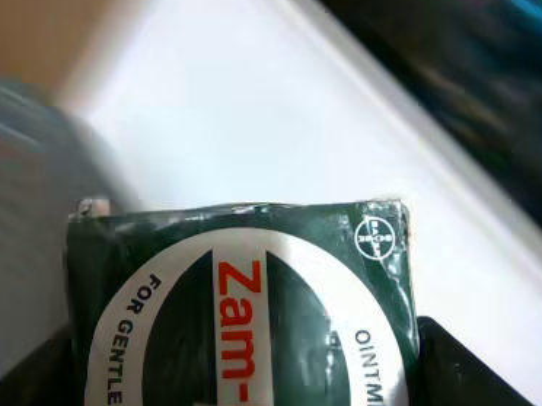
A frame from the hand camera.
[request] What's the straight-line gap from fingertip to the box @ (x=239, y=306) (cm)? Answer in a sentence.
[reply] Distance from the claw tips to the box @ (x=239, y=306) is estimated at 2.9cm.
